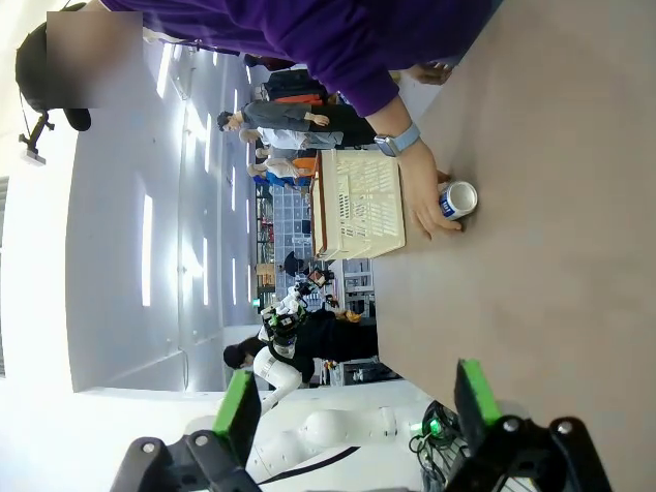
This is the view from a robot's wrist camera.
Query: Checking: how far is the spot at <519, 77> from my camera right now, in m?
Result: 0.40
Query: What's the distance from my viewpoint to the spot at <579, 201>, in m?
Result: 0.33
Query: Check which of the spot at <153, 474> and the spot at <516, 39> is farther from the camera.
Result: spot at <516, 39>
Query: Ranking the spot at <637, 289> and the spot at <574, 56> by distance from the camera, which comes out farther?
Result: spot at <574, 56>
